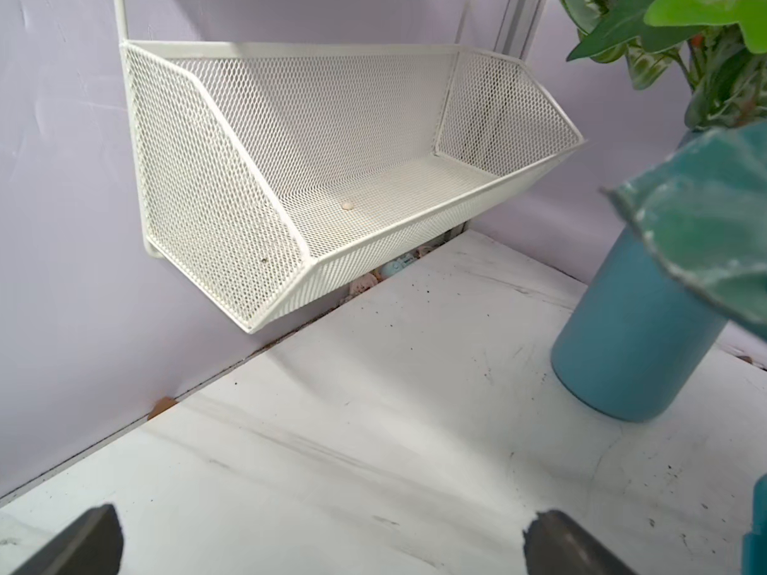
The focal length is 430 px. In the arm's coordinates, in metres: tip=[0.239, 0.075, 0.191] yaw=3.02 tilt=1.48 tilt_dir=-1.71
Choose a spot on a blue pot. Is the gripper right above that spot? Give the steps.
Blue pot: at (632, 340)
Going straight down, the gripper lands: below the picture
Error right in the picture ≈ 0.249 m
Error up in the picture ≈ 0.207 m
Picture right, in the arm's axes = (cos(yaw), sin(yaw)) = (cos(3.02), sin(3.02)) = (-0.993, 0.121)
Picture up, in the arm's axes = (-sin(yaw), cos(yaw)) = (-0.121, -0.993)
Move = error right × picture right + error up × picture up = 0.249 × (-0.993, 0.121) + 0.207 × (-0.121, -0.993) = (-0.272, -0.175) m
Goal = tip + move = (0.239, 0.075) + (-0.272, -0.175) = (-0.033, -0.100) m
Length of the move = √((-0.272)² + (-0.175)²) = 0.323 m
Lined up (within 0.02 m)? 0.323 ≥ 0.02, so no
